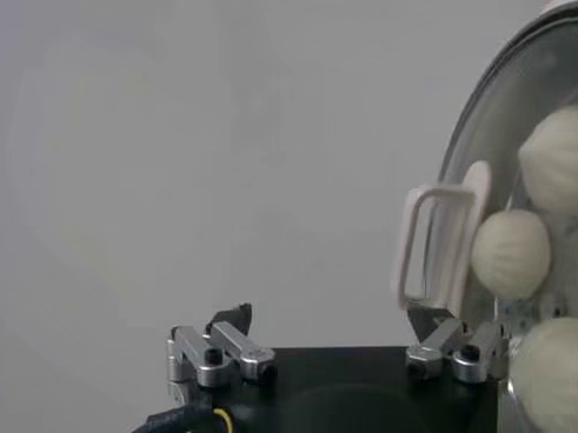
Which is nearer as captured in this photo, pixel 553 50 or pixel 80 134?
pixel 553 50

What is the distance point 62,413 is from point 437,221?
2.006 feet

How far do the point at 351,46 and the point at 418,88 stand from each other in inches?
4.42

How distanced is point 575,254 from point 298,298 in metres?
0.365

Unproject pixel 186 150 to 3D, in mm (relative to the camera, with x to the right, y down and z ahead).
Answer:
(-147, -96, 568)

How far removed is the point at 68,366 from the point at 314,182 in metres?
0.460

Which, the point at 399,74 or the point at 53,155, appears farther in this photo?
the point at 53,155

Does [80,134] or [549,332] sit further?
[80,134]

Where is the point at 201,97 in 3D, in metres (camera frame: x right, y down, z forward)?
(-0.124, -0.171, 0.563)

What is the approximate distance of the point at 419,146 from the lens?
0.542 m

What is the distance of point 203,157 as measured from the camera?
566mm

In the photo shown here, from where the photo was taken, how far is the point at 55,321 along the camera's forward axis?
0.591 metres

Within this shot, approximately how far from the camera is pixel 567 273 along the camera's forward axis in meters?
0.275

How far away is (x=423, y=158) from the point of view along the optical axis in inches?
21.33

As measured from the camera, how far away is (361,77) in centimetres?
54.5

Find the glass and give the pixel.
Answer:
(483, 124)

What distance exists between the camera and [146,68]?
568 millimetres

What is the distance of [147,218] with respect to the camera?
1.891ft
